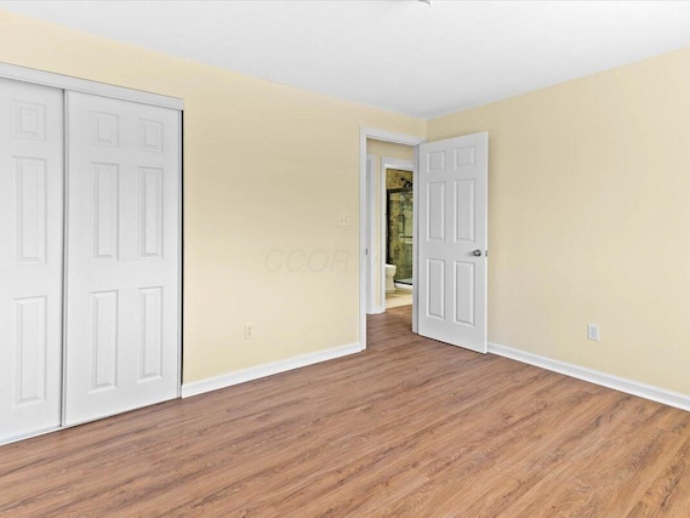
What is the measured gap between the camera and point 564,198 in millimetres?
3363

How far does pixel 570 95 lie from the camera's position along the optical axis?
328 cm

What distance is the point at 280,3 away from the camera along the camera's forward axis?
216 cm

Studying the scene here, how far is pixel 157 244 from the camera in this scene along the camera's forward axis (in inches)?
109

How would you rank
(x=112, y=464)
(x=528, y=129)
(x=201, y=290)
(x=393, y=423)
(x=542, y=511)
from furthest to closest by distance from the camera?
1. (x=528, y=129)
2. (x=201, y=290)
3. (x=393, y=423)
4. (x=112, y=464)
5. (x=542, y=511)

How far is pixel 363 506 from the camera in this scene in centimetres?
178

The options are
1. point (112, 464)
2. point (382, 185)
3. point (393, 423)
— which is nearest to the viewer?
point (112, 464)

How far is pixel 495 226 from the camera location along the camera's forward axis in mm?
3914

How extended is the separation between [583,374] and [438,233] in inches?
70.9

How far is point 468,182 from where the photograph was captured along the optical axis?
3.93 meters

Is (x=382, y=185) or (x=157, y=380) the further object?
(x=382, y=185)

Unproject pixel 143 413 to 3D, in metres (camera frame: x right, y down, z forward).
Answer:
(-1.32, 1.01, 2.65)

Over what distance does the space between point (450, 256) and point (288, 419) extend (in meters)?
2.37

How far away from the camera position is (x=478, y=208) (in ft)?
12.6

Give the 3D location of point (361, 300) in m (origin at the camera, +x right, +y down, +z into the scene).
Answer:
(0.17, 0.41, 4.04)

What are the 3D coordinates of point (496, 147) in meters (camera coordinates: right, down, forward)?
(1.42, -1.05, 3.84)

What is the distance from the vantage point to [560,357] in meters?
3.43

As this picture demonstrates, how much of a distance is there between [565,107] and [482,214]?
1079 mm

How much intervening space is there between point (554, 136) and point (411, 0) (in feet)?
6.27

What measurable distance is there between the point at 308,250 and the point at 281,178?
0.66 metres

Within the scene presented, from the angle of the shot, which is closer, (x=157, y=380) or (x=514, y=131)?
(x=157, y=380)

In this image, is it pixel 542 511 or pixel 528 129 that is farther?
pixel 528 129

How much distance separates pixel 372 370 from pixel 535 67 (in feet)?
8.77
